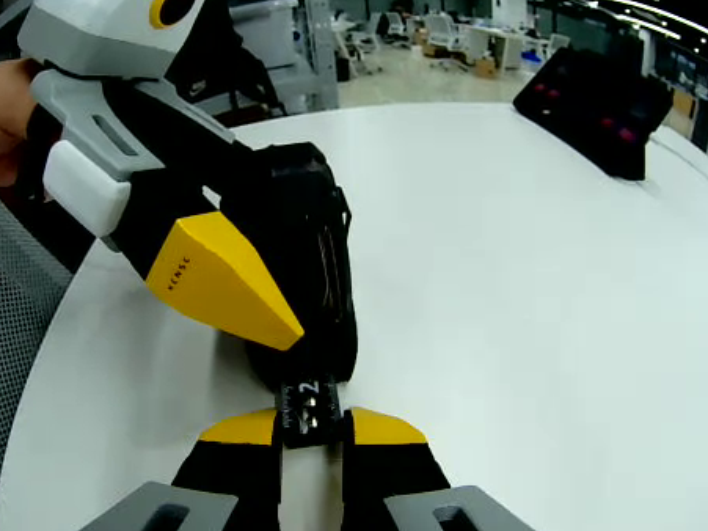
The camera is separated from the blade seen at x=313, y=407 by 11.4 centimetres.
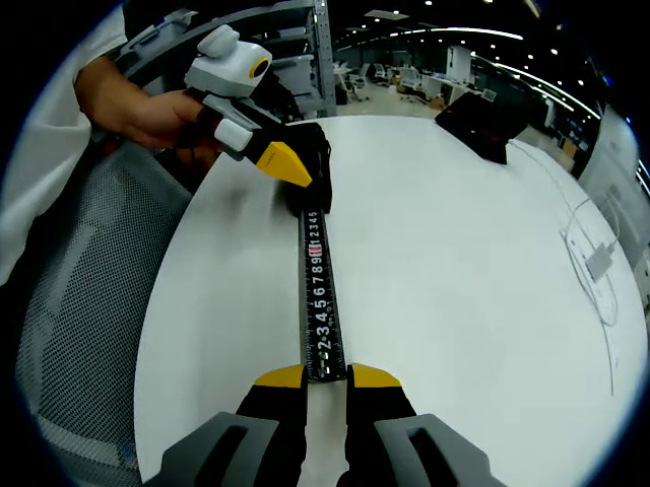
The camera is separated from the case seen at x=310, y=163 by 18.8 centimetres.
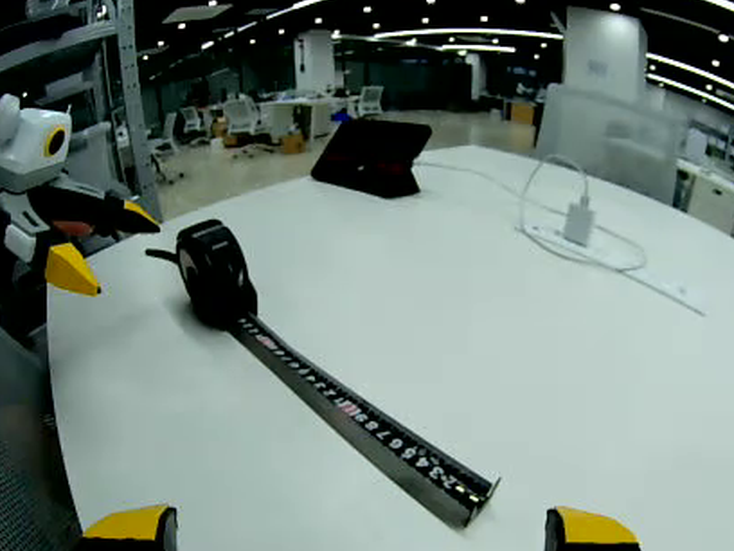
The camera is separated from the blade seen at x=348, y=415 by 21.7 centimetres.
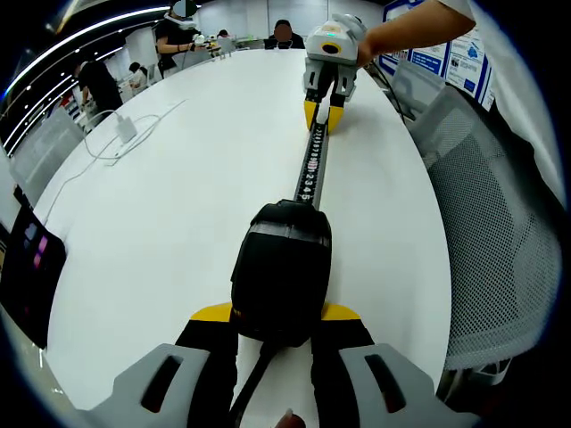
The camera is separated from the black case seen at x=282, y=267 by 7.2 centimetres.
